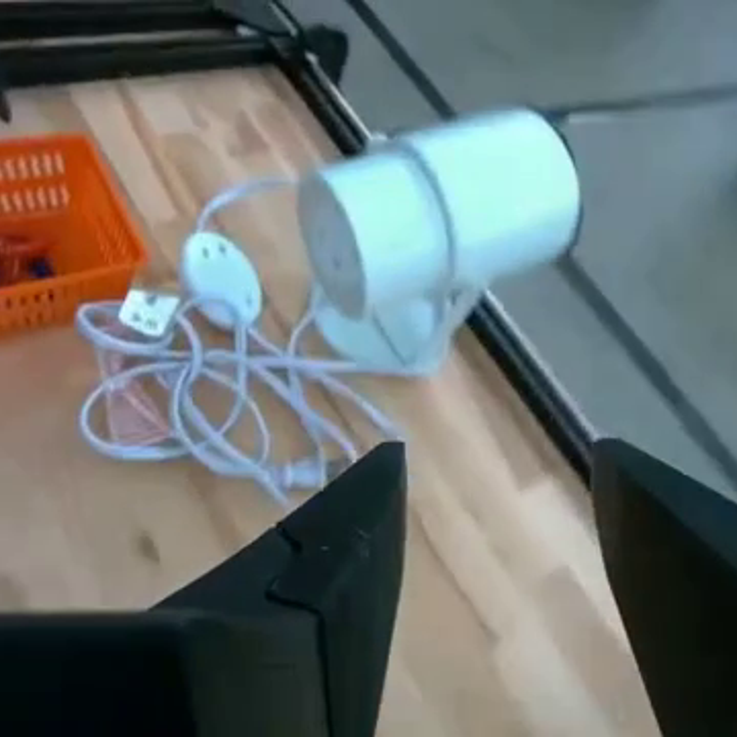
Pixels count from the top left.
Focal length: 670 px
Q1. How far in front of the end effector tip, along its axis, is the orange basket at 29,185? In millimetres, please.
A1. 342

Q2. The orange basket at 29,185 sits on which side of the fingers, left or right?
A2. left

